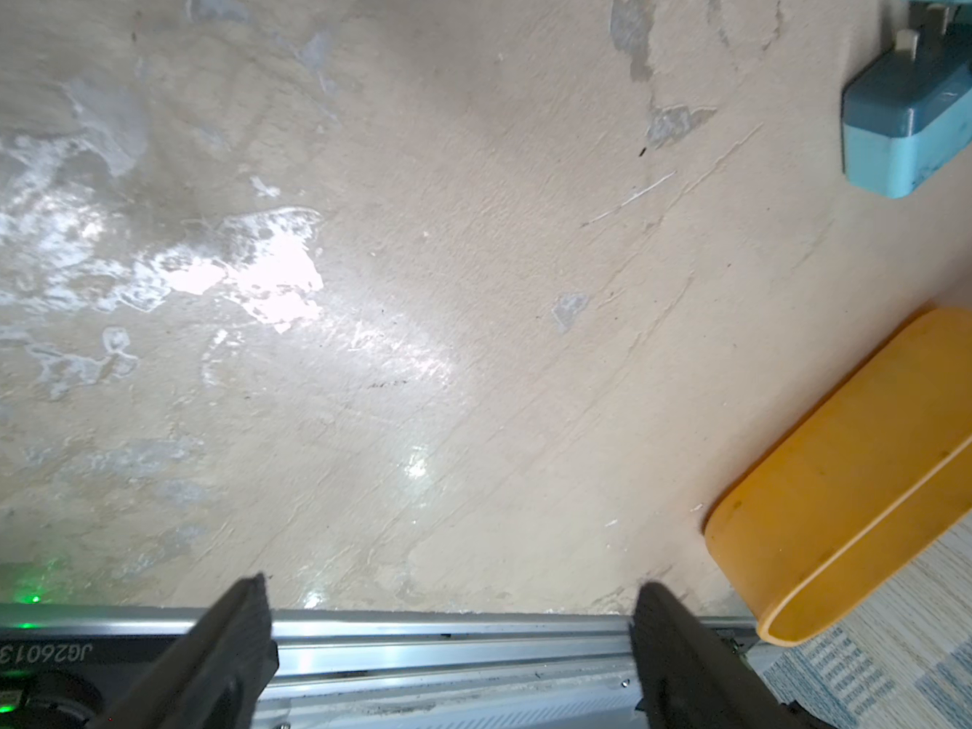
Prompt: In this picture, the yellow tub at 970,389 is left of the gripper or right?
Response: right

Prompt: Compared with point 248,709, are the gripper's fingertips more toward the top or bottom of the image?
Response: top

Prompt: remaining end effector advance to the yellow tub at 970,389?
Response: about 17.1 cm

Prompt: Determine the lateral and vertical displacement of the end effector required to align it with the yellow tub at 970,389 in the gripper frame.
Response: 28.9 cm to the right / 6.4 cm down

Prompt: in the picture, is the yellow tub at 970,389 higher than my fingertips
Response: yes

